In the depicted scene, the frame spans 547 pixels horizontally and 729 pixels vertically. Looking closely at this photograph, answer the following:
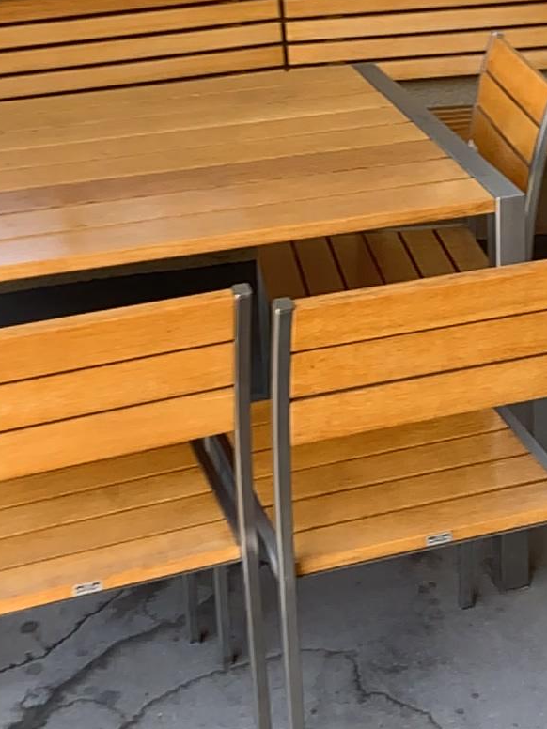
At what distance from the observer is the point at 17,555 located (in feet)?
6.80

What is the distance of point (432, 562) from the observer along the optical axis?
276 cm

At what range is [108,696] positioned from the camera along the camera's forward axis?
2.49 metres

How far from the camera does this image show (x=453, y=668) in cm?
250

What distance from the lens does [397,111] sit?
3.19m

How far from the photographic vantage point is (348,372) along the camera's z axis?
6.05ft

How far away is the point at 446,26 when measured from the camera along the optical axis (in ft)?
12.7

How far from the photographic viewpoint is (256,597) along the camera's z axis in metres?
2.37
